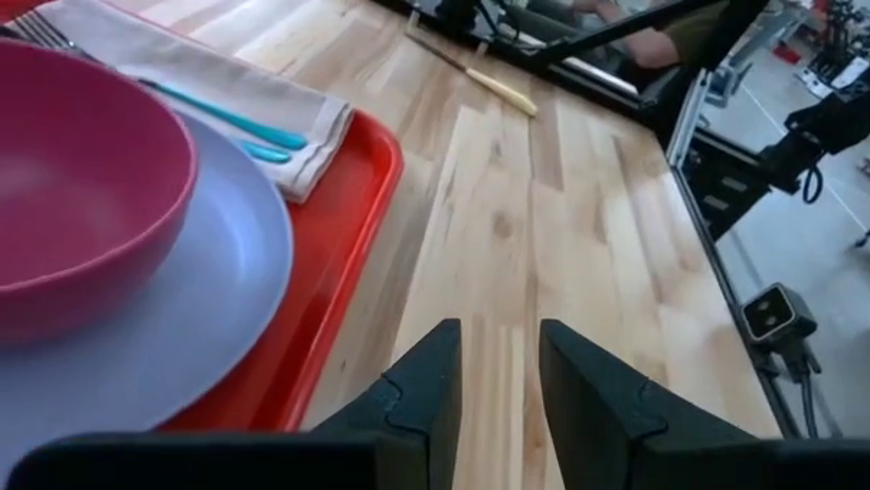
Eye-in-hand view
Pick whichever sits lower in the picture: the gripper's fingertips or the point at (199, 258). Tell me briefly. The gripper's fingertips are lower in the picture.
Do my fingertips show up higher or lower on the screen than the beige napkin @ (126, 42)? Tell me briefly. In the image, the fingertips appear lower than the beige napkin @ (126, 42).
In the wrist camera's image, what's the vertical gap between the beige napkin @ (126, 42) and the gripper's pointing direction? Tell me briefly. It's 0.095m up.
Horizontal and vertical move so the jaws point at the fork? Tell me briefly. About 0.309m to the left and 0.096m up.
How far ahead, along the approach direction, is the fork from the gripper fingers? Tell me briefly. 0.263m.
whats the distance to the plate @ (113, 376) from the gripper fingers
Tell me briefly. 0.203m in a straight line.
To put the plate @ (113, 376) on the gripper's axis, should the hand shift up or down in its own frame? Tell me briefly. It's down.
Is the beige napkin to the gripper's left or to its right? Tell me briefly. Easy: left.
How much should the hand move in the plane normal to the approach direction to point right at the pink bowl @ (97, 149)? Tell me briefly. It's 0.201m to the left and 0.029m up.
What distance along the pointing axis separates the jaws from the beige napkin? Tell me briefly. Looks like 0.305m.
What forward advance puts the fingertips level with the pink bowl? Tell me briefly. 0.148m in the pointing direction.
